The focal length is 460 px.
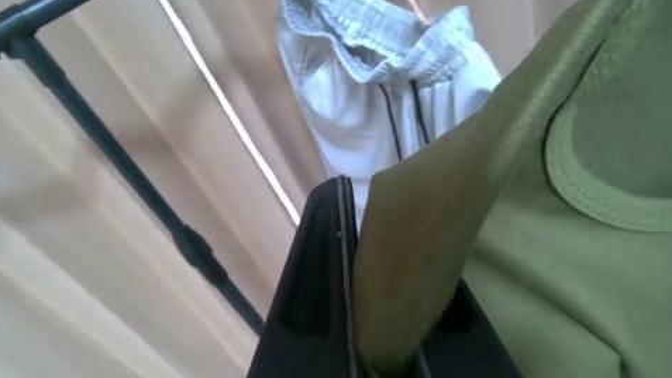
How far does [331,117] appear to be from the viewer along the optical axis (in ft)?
1.944

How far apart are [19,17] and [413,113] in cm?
34.7

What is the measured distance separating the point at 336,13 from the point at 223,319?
65.9 centimetres

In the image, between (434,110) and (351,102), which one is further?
(351,102)

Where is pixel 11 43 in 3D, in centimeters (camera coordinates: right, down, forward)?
(-27.0, -12.2, 37.6)

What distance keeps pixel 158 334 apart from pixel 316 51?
60.3cm

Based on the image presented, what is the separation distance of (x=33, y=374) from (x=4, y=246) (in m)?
0.273

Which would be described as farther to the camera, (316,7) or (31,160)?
(31,160)

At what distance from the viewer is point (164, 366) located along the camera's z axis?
875 millimetres

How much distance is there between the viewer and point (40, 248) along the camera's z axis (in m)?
0.664

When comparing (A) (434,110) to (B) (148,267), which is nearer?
(A) (434,110)

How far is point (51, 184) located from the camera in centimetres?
62.7

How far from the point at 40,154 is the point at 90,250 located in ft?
0.567

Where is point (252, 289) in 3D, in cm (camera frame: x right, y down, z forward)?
(-16.3, 19.6, 88.1)

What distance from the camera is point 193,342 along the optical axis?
0.875 metres

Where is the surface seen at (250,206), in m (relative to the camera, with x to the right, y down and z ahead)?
(-0.148, 0.030, 0.779)

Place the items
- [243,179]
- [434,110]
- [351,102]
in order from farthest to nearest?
1. [243,179]
2. [351,102]
3. [434,110]

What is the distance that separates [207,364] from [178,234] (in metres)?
0.520

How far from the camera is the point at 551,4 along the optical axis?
0.844 m

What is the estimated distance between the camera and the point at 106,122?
629mm

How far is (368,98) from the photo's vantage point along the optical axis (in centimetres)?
52.8

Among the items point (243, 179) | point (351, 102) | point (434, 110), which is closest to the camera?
point (434, 110)

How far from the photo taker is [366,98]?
53.0 cm
